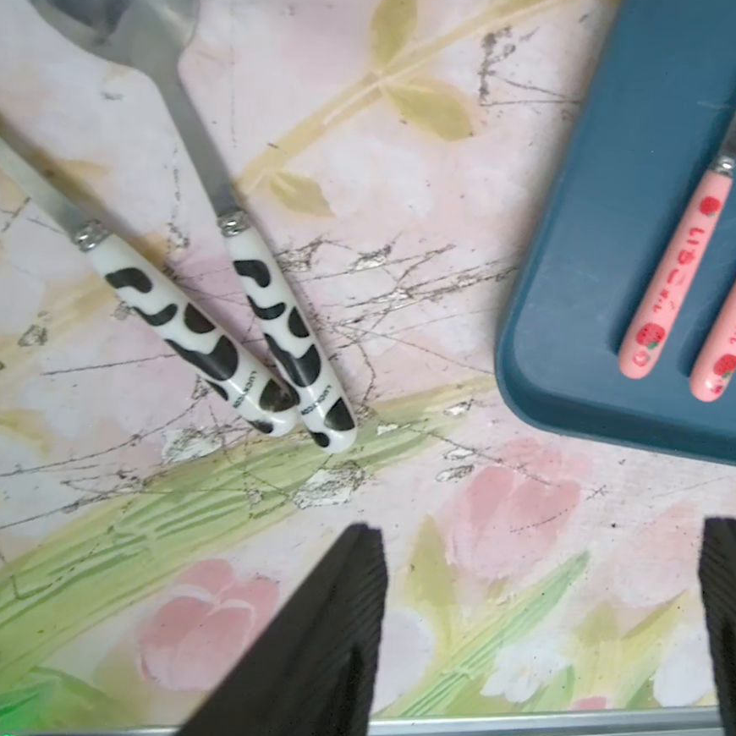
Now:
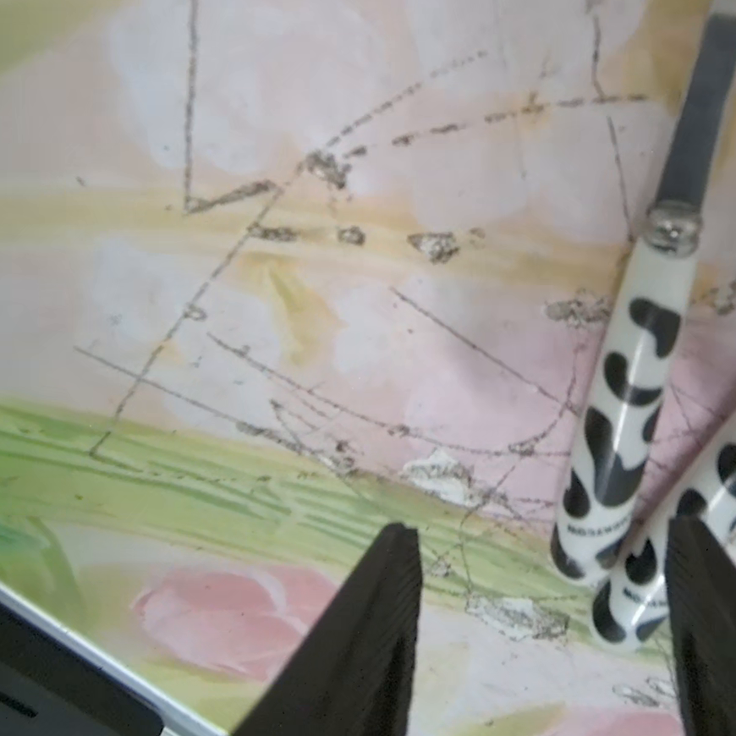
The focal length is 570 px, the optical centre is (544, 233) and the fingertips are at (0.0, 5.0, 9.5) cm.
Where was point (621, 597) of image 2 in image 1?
[308, 418]
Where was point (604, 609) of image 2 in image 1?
[317, 434]
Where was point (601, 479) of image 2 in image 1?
[211, 370]
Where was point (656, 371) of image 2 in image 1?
[154, 299]
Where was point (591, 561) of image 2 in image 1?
[265, 414]
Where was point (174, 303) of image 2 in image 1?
out of view
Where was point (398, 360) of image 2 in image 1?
[89, 404]
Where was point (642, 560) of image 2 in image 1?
[289, 390]
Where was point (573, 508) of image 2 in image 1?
[225, 396]
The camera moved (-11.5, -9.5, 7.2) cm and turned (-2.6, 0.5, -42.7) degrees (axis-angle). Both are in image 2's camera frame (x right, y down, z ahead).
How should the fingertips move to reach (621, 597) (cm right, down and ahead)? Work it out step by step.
Match in image 1: (308, 418)
Lens distortion: small
With the camera's turn undone = (308, 418) rotated by (2.6, -0.5, 42.7) degrees = (250, 184)
Shift in y = 184 − 597 = -413 px
Pixels from centre = 184 − 233 = -49 px
Depth = (focal length × move down − pixels from centre × move ahead) ÷ shift = (570 × (-9.5) − (-49) × 7.2) ÷ (-413) = (-5415 − (-352.8)) ÷ (-413) = -5062.2 ÷ (-413) = 12.3 cm
Right of the camera ≈ 1.7 cm
Down from the camera ≈ 7.4 cm
From the fingertips = (right, down, depth) − fingertips = (1.7, 7.4, 12.3) − (0.0, 5.0, 9.5) = (1.7, 2.4, 2.8) cm
Between the fingers? no
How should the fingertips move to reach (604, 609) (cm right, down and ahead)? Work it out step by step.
Match in image 1: (317, 434)
Lens distortion: small
With the camera's turn undone = (317, 434) rotated by (2.6, -0.5, 42.7) degrees = (246, 201)
Shift in y = 201 − 609 = -408 px
Pixels from centre = 201 − 233 = -32 px
Depth = (focal length × move down − pixels from centre × move ahead) ÷ shift = (570 × (-9.5) − (-32) × 7.2) ÷ (-408) = (-5415 − (-230.4)) ÷ (-408) = -5184.6 ÷ (-408) = 12.7 cm
Right of the camera ≈ 1.3 cm
Down from the camera ≈ 7.9 cm
From the fingertips = (right, down, depth) − fingertips = (1.3, 7.9, 12.7) − (0.0, 5.0, 9.5) = (1.3, 2.9, 3.2) cm
Between the fingers? no
